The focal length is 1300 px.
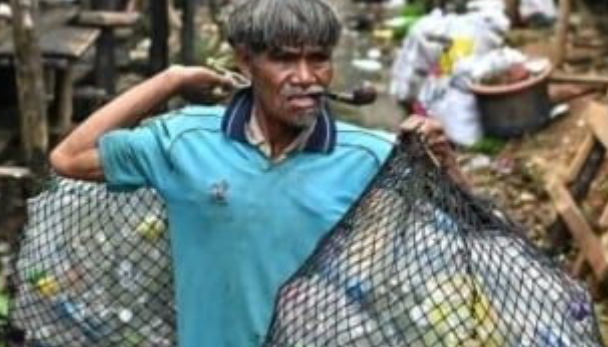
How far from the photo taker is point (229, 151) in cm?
279

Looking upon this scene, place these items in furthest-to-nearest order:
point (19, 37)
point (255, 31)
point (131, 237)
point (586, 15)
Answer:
point (586, 15) > point (19, 37) > point (131, 237) > point (255, 31)

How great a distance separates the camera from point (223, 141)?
2803mm

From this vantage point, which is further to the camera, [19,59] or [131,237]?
[19,59]

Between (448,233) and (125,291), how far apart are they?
1039 millimetres

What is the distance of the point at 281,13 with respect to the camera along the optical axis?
105 inches

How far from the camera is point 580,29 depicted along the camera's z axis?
13.9 m

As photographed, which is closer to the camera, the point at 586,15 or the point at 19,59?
the point at 19,59

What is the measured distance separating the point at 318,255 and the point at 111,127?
599 millimetres

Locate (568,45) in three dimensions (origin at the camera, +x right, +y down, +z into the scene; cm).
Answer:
(247, -119, 1243)

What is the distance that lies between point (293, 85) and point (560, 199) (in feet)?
16.8

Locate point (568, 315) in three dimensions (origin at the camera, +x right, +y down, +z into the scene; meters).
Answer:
(0.59, 0.32, 2.95)

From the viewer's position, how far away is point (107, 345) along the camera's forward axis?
346 cm

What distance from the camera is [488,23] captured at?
38.3ft

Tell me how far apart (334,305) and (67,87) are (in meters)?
4.89

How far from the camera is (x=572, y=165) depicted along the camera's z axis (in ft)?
25.5

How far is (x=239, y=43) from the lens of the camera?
275 cm

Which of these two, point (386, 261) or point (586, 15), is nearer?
point (386, 261)

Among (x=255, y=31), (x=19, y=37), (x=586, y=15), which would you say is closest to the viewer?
(x=255, y=31)

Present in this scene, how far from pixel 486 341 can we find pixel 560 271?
31 cm

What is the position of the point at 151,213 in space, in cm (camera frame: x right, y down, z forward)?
(-41, 11, 353)

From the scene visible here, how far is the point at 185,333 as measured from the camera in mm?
2908

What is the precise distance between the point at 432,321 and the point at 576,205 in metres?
4.87
